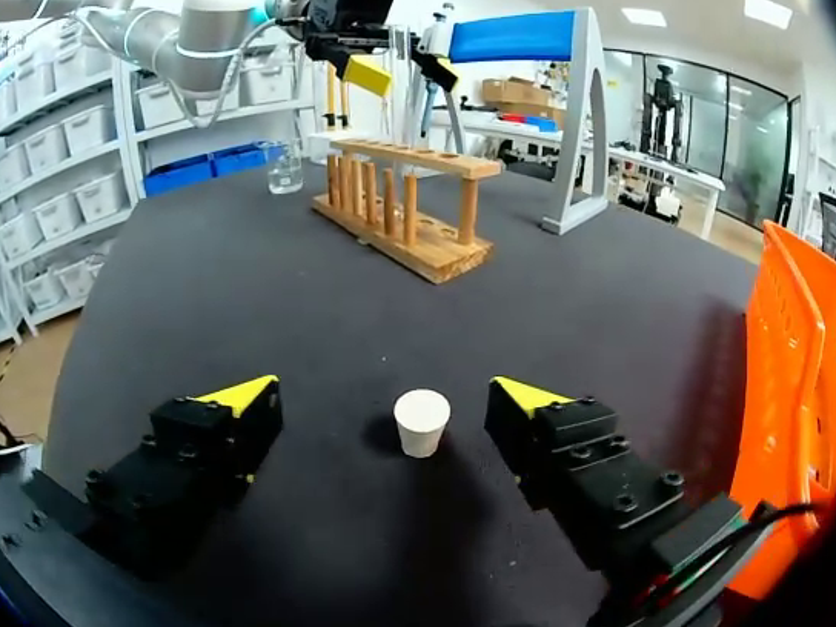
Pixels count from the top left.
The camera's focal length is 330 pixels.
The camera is 5.0 inches above the table.
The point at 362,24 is 8.7 inches above the table.
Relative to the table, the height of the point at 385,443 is 0.0 inches.
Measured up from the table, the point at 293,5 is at 10.5 inches.
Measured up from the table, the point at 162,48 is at 10.8 inches.
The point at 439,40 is 9.0 inches above the table.
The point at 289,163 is 1.8 inches above the table.
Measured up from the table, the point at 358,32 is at 8.3 inches.
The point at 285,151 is 2.6 inches above the table.
